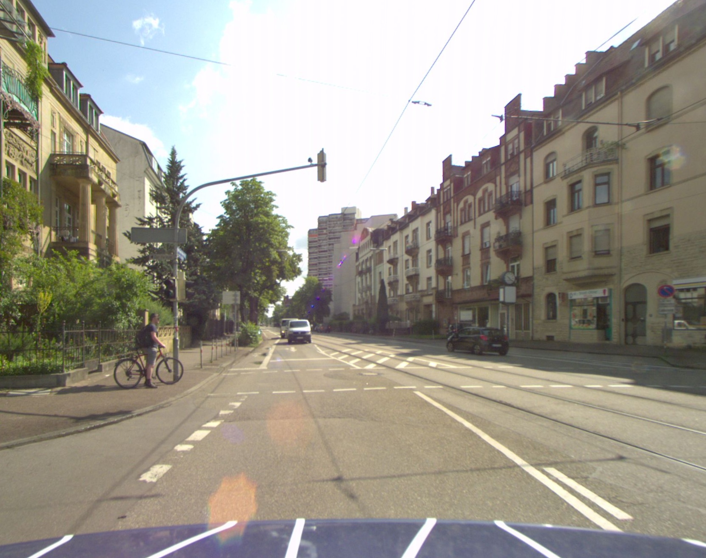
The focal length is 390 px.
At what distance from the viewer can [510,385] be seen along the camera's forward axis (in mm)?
10057

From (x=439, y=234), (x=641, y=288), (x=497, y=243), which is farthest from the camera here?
(x=439, y=234)

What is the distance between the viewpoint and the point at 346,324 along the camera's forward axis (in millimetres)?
69161

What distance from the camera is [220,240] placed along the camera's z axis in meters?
27.5

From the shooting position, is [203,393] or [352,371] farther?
[352,371]

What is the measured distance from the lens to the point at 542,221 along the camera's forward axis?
32.5 m

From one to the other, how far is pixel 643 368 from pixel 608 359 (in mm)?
3734

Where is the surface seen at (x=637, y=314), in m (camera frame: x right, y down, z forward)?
(16.15, 2.23, 24.86)

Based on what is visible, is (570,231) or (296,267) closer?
(570,231)

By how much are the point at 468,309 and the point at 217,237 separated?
3179 centimetres

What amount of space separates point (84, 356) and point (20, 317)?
11.4 feet

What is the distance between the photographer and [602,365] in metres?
16.5

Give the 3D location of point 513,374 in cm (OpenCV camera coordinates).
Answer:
(465, 290, 1201)

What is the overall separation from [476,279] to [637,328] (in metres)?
16.9

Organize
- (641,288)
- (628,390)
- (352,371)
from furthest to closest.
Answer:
(641,288) > (352,371) > (628,390)

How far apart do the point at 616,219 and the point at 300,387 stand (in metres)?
24.3

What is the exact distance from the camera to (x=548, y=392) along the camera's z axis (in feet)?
29.5

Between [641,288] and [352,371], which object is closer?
[352,371]

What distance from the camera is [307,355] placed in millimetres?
18972

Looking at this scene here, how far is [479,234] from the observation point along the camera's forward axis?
4078 centimetres

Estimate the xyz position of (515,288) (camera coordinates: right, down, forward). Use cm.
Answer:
(1086, 87, 2864)

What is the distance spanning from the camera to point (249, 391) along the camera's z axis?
9.29 meters

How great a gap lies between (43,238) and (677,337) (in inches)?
1275
